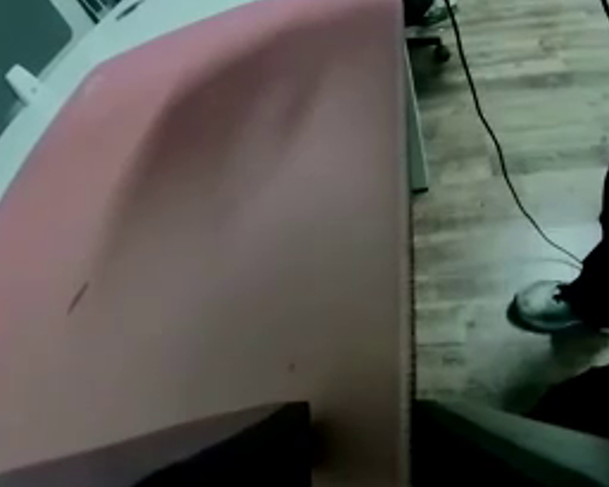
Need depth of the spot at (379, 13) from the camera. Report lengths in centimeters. ~22.1 centimeters.
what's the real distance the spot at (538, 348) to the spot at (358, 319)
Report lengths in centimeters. ~78.5 centimeters.
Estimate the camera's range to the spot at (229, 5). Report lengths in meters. ~0.357 meters.
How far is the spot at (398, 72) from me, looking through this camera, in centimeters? ~17.8 centimeters.
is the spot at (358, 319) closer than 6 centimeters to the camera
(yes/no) No.
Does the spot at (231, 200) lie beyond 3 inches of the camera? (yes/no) Yes.
